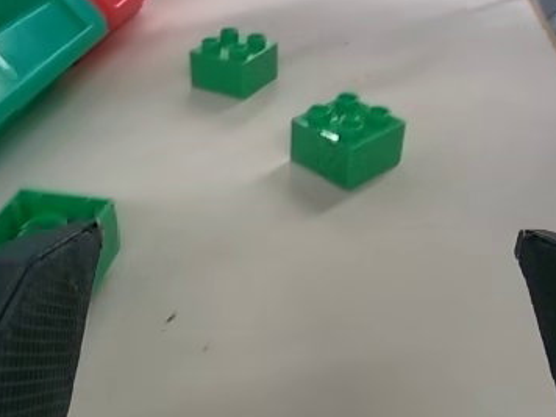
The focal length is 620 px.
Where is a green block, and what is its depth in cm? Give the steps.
Pixel: (349, 141)
Opposite edges: (300, 115), (395, 163)
Size in the image = √((395 − 300)² + (163 − 115)²) = 106 px
True size ≈ 4.1 cm
Depth = focal length × true size / size in the image = 620 × 4.1 / 106 = 24.0 cm
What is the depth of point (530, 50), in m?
0.343
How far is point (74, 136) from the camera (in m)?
0.265
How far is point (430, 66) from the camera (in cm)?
32.5
